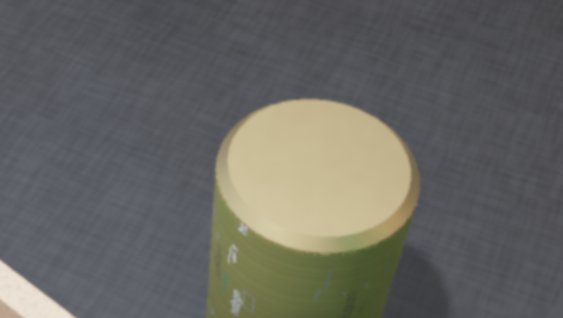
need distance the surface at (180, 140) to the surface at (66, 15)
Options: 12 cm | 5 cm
12 cm
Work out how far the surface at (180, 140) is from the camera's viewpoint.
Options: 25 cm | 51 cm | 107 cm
51 cm
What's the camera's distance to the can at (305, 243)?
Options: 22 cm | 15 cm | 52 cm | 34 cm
34 cm
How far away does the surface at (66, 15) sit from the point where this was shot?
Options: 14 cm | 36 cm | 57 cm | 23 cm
57 cm
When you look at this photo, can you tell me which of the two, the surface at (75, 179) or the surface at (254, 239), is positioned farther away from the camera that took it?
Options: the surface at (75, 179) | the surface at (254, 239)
the surface at (75, 179)
